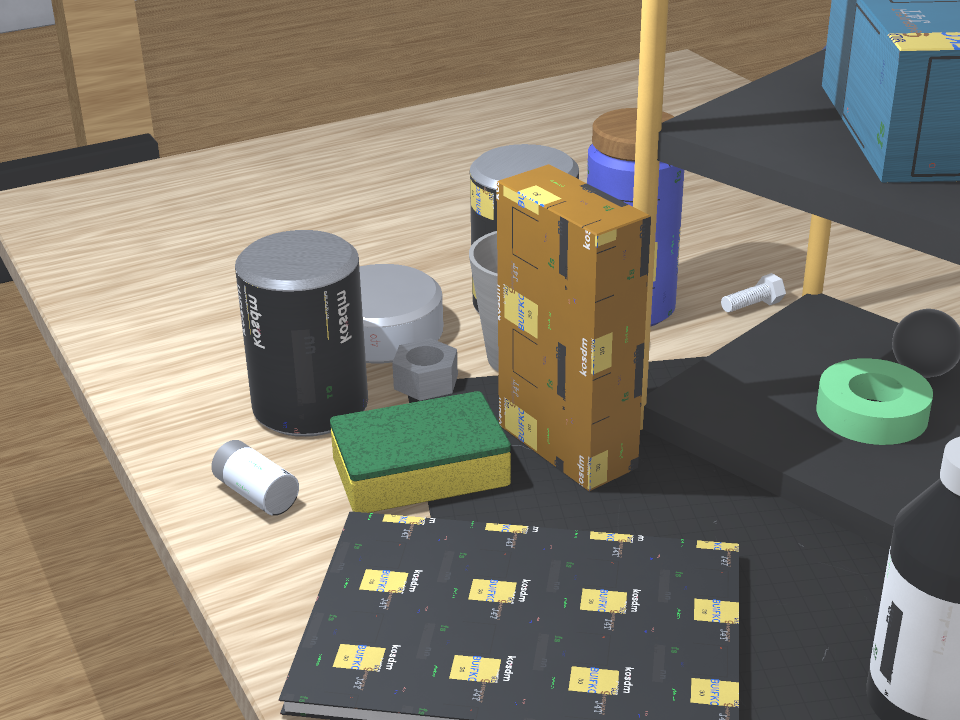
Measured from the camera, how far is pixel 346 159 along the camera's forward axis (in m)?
1.245

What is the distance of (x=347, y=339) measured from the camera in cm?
85.7

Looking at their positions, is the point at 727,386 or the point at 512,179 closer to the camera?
the point at 512,179

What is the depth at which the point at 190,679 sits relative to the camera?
5.377 ft

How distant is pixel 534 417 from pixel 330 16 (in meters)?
3.018

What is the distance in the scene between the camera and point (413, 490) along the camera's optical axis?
2.661 ft

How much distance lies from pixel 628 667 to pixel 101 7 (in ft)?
6.609

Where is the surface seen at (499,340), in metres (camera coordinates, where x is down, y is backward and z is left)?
(-0.012, -0.851, -0.012)

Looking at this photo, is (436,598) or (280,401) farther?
(280,401)

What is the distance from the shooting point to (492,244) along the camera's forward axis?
0.938 metres

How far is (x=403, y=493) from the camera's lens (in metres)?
0.810

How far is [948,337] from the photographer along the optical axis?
86.8 centimetres

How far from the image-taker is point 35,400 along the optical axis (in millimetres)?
2148

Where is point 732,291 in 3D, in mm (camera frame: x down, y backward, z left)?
(-50, -1032, -183)

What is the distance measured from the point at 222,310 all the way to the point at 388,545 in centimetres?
31.4

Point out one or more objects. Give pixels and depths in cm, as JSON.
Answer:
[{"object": "sponge", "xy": [420, 452], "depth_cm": 81.0}]

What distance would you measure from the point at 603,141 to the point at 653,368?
0.152 metres
